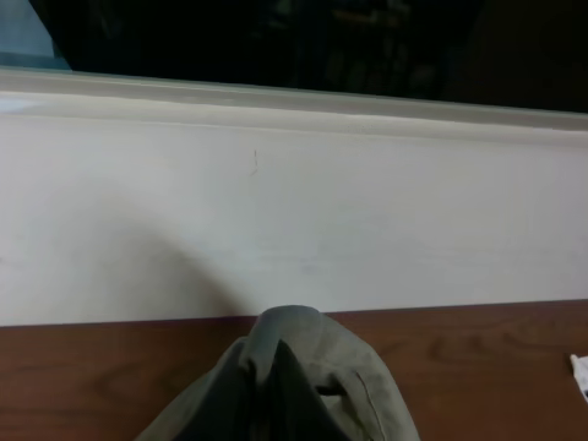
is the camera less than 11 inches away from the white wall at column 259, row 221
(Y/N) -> N
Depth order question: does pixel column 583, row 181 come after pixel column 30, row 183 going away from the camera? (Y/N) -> Y
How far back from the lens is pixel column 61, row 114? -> It's about 14.7 inches away.
